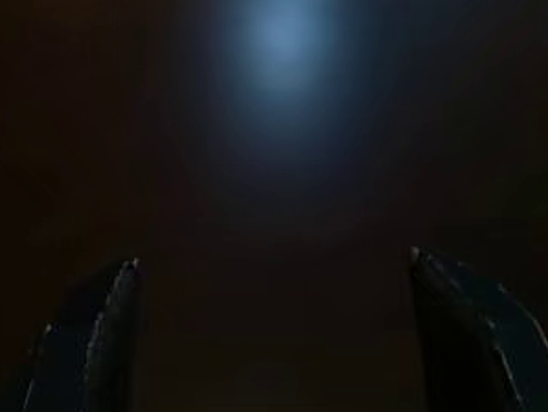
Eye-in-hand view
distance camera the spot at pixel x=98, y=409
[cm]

7.8

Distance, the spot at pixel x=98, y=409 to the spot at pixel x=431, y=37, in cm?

23.7

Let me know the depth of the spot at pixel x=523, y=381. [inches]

3.0

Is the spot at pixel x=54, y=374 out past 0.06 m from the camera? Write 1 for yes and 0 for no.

1

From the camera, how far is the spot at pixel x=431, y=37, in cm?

28.6

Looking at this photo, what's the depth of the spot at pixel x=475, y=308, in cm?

8.6

